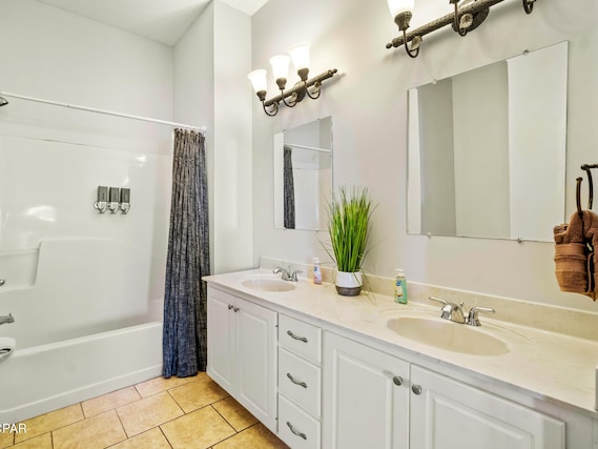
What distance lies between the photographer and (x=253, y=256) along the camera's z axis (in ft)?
8.46

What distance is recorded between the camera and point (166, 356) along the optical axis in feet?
7.47

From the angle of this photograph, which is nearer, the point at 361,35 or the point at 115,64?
the point at 361,35

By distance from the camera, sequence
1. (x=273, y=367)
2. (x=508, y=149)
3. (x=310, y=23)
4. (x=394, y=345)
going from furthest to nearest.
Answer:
(x=310, y=23)
(x=273, y=367)
(x=508, y=149)
(x=394, y=345)

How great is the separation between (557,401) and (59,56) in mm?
3566

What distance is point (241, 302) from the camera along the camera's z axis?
1766 mm

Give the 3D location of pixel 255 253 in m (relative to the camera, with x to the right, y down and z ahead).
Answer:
(-0.37, 0.25, 2.56)

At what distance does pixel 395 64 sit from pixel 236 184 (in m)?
1.47

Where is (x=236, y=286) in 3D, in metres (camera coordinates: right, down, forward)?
(-0.39, 0.38, 1.86)

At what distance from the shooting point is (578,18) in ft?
3.53

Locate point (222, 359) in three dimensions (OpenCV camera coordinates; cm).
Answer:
(-50, 87, 194)

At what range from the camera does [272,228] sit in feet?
7.85

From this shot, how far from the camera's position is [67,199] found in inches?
93.9

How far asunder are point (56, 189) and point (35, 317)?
99 cm

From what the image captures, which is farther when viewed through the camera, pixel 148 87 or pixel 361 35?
pixel 148 87

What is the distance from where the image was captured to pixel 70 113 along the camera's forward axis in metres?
2.45

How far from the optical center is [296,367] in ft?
4.65

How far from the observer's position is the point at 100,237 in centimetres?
253

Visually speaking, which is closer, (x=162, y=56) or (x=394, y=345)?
(x=394, y=345)

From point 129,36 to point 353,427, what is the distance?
3490 millimetres

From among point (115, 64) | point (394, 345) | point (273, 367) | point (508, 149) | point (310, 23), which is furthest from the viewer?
point (115, 64)

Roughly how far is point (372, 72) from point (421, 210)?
824 mm

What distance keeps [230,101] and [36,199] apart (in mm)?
1686
